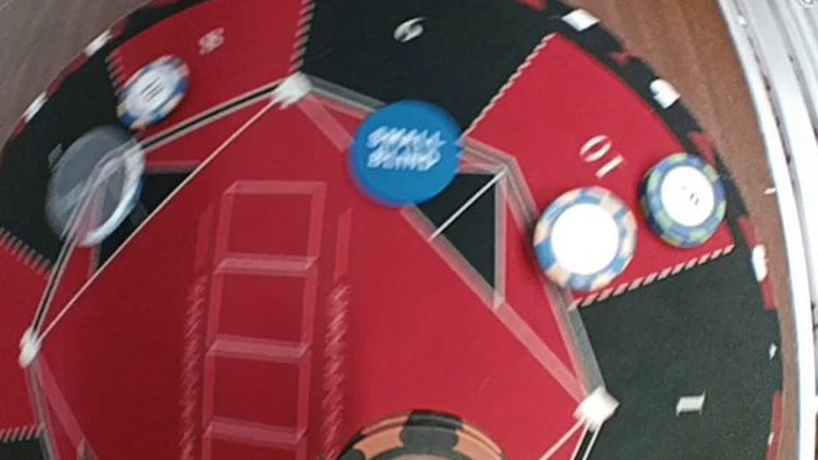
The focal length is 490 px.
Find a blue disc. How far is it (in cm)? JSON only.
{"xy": [405, 156], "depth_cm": 21.2}
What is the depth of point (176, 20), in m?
0.244
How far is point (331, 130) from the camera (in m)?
0.220
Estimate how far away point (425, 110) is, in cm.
21.6
